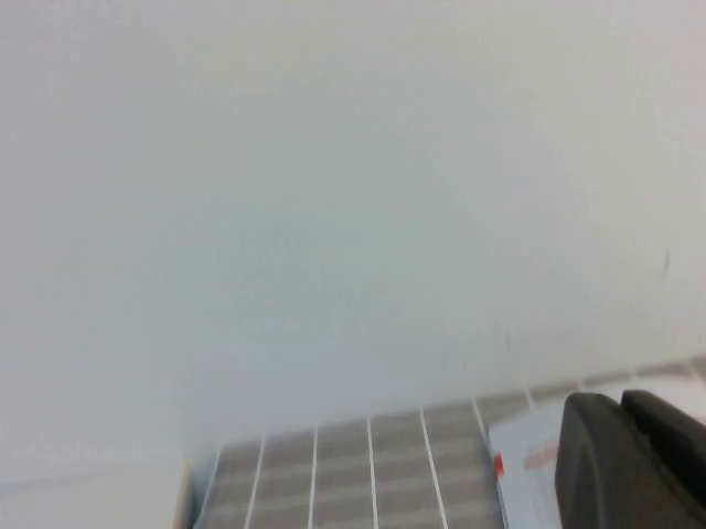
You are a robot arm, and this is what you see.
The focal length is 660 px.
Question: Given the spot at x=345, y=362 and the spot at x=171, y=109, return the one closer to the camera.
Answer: The spot at x=171, y=109, by the look of it.

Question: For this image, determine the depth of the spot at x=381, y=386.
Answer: It's 55.3 cm away.

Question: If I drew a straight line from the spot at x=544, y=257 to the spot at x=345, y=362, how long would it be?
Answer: About 17.7 cm.

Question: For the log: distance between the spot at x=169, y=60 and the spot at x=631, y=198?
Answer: 34.2 cm

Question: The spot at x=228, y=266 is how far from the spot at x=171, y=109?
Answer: Around 12.1 cm, point to point.

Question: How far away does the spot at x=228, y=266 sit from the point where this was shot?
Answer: About 50.4 cm.

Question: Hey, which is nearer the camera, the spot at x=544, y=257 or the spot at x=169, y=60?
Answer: That would be the spot at x=169, y=60.

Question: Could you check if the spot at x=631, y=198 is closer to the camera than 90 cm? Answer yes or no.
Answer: Yes

